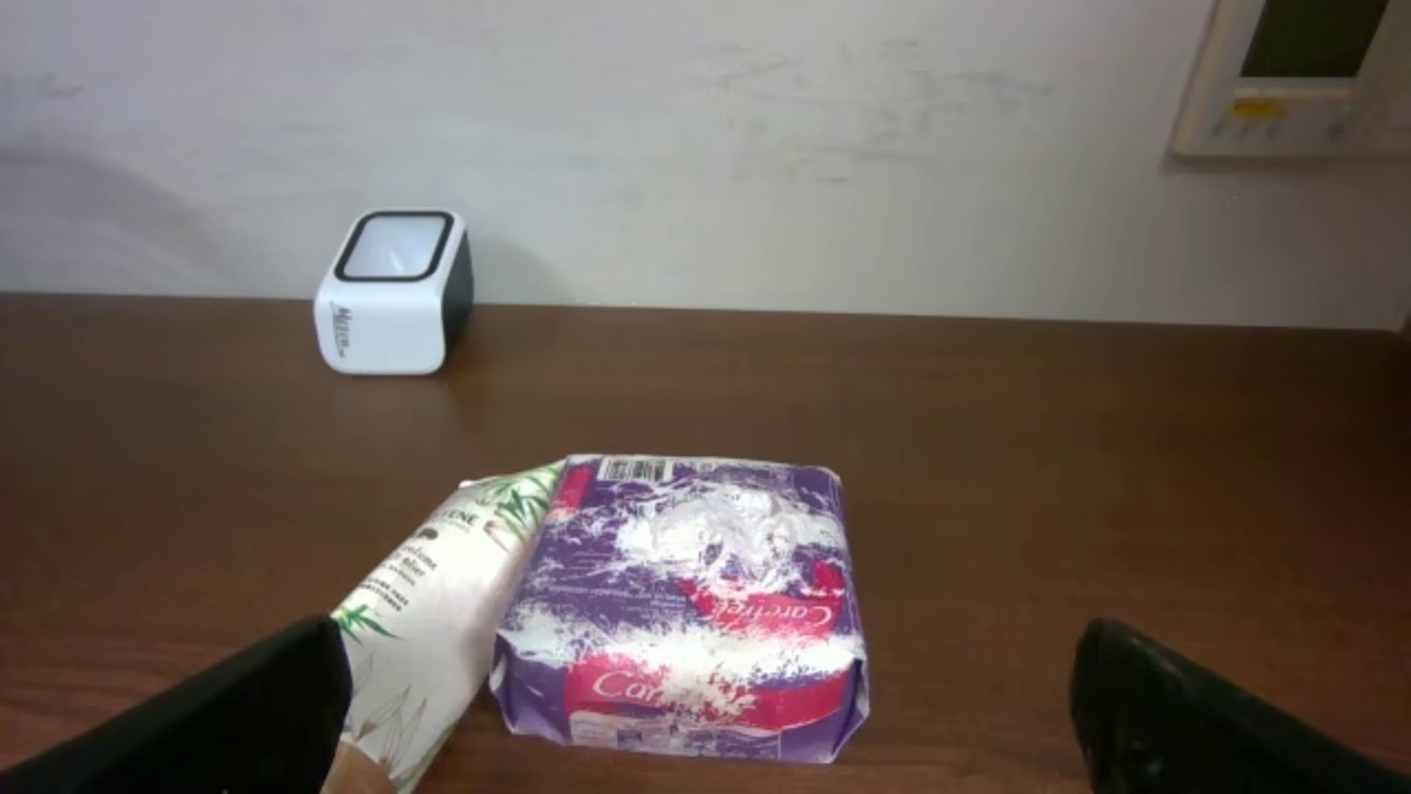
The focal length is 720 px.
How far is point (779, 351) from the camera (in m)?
0.563
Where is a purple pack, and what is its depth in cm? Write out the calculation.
Pixel: (677, 642)
Endpoints: (514, 596), (858, 615)
Apparent size = √((858 − 514)² + (615 − 596)²) = 345 px
True size ≈ 12.1 cm
Distance from the camera = focal length × true size ÷ apparent size = 720 × 12.1 ÷ 345 = 25.3 cm
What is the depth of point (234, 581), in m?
0.340
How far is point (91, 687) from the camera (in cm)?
28.7
